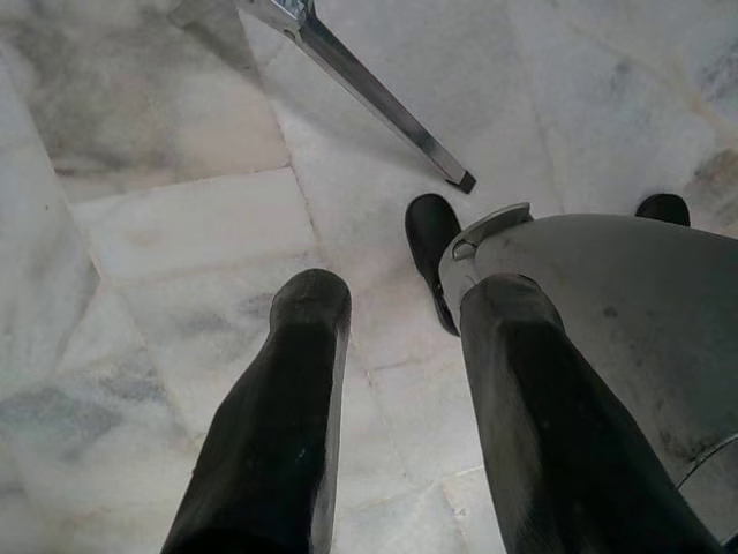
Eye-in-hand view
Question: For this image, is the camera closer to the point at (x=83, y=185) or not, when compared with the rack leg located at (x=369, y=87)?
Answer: no

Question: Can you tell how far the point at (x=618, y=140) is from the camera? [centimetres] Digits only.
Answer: 55.7

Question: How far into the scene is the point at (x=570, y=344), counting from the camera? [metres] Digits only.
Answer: 0.073

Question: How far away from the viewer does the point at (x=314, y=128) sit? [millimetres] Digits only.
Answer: 553

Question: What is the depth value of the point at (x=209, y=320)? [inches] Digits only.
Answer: 23.4

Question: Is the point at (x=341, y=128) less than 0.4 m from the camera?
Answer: no

